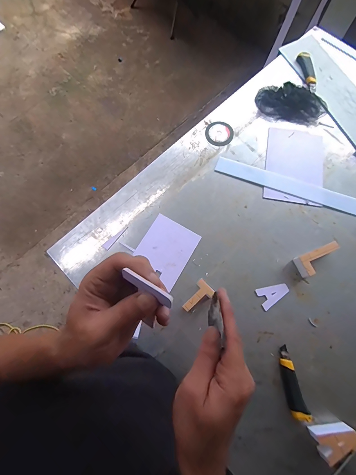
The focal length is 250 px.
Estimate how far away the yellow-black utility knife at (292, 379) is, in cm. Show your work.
Edges: (279, 348), (306, 422)
Actual size across the line of sight ≈ 18.8 cm
Size in the image = √((306 - 279)² + (422 - 348)²) = 79 px
Depth = focal length × actual size / size in the image = 250 × 18.8 / 79 = 59.5 cm
